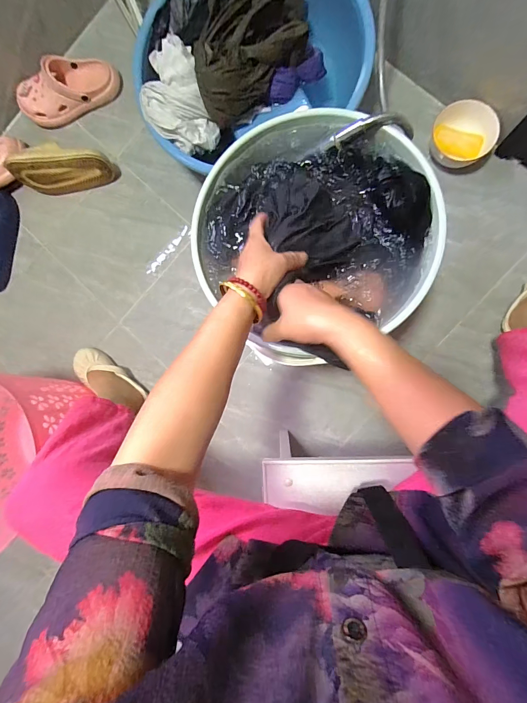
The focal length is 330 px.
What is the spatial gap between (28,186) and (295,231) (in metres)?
0.873

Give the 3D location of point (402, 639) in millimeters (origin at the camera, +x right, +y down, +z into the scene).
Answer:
(80, 166, 192)

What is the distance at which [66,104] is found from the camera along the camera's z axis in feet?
2.900

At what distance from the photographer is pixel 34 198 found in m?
0.913

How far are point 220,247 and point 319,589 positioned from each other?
1.428 feet

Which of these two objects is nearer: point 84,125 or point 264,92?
point 264,92

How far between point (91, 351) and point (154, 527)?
72.3cm

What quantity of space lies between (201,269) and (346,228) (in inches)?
8.50

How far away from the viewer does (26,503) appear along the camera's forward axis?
1.387ft

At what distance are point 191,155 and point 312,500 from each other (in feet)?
2.337

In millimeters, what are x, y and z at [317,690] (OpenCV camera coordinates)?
(30, 192, 189)

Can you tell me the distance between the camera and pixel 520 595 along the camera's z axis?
21.4 cm

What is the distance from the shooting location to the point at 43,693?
15.5cm

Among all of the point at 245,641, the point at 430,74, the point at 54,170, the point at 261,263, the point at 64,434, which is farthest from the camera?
the point at 54,170

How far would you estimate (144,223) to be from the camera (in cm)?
87.7

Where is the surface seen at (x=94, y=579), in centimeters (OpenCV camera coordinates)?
(-10.2, 13.8, 20.2)

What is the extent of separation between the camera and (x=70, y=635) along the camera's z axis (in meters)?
0.179

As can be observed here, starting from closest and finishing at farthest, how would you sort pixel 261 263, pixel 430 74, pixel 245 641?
pixel 245 641 → pixel 261 263 → pixel 430 74

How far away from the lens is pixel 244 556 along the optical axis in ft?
1.280

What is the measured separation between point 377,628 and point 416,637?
26 millimetres

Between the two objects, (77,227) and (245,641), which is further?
(77,227)

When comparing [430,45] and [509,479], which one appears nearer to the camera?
[509,479]

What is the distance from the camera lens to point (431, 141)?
28.99 inches
